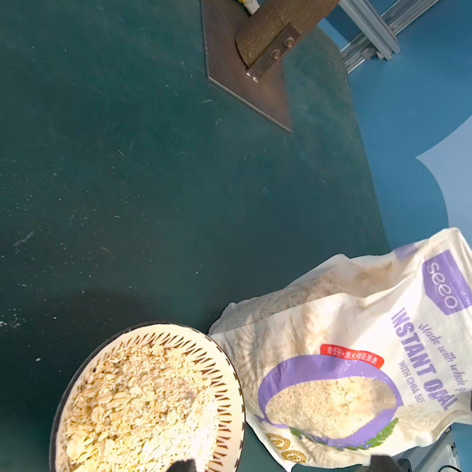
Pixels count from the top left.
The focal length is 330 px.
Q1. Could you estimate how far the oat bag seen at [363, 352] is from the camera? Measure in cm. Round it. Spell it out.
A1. Twenty-one centimetres

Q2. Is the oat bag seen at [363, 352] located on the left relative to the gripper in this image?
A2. No

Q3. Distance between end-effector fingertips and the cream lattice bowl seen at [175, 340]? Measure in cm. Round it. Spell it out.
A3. Fourteen centimetres

